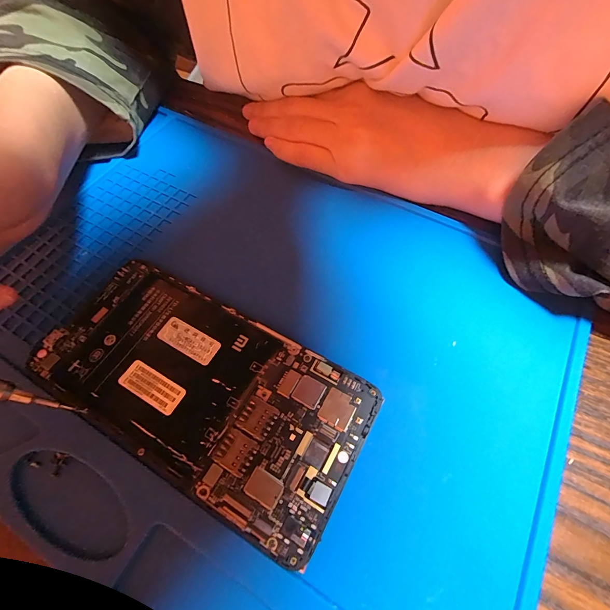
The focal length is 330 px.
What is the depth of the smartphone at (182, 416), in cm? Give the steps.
Edges: (46, 336), (320, 541)
Physical size across the line of sight: about 15.1 cm
Size in the image = sqrt((320 - 46)^2 + (541 - 336)^2) = 342 px
Distance = focal length * physical size / size in the image = 330 * 15.1 / 342 = 14.6 cm
